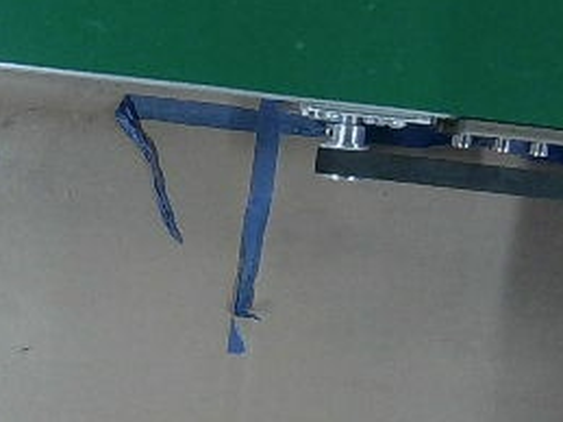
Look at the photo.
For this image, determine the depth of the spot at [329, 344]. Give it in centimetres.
44.9 centimetres.
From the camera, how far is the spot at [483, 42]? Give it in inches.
14.8 inches.
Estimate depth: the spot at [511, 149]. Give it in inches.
15.3 inches.
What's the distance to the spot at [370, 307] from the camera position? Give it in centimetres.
45.0 centimetres.
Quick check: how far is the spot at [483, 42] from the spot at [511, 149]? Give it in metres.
0.041 metres.
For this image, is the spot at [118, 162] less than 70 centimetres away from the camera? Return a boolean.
True
